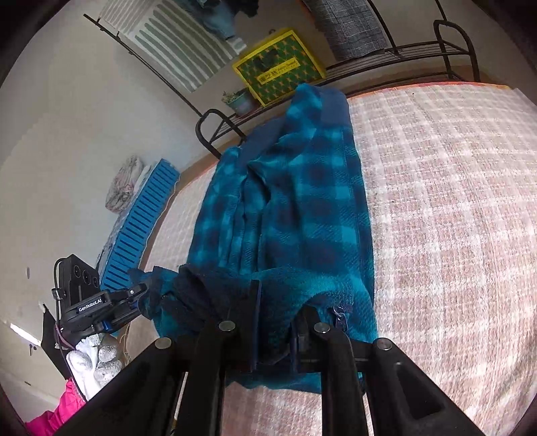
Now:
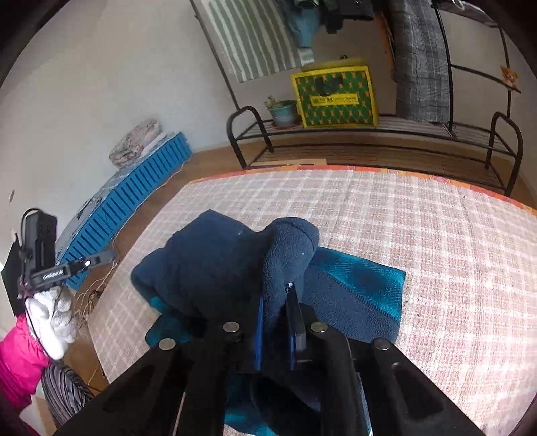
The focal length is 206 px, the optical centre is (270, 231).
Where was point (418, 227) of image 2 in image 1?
[369, 132]
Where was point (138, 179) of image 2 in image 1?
[139, 214]
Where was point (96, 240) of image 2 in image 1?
[119, 283]
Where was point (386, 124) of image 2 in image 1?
[334, 73]
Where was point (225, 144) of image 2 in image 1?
[205, 152]
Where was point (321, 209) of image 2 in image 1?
hidden
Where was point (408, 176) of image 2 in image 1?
[353, 99]
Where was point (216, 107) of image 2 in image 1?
[182, 122]
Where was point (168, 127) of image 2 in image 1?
[149, 158]
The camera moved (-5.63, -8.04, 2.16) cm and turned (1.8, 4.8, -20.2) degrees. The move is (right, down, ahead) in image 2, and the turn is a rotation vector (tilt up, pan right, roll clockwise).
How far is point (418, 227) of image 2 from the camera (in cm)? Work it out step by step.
In image 1: (369, 132)
Lens distortion: too large to triangulate
Depth ≈ 26.1 cm
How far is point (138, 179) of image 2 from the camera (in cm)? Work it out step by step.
In image 1: (139, 214)
Lens distortion: too large to triangulate
Depth ≈ 153.2 cm
